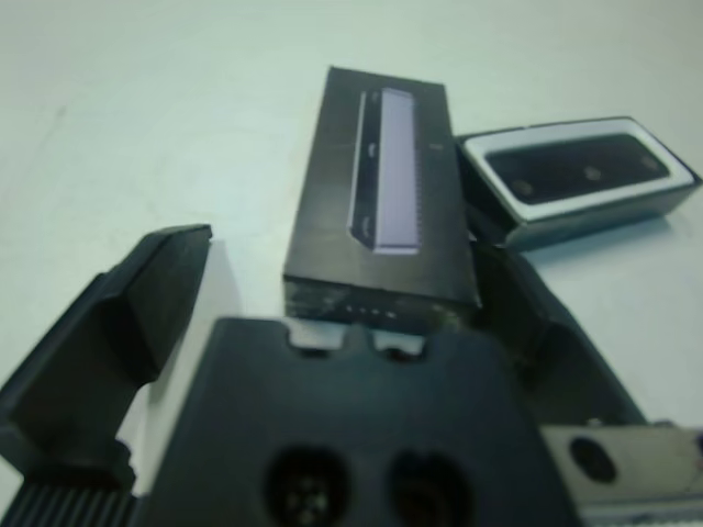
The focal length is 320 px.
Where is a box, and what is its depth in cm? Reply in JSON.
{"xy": [379, 258], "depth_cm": 9.0}
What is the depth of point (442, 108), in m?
0.134
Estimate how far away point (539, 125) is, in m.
0.140
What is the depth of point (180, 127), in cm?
15.2
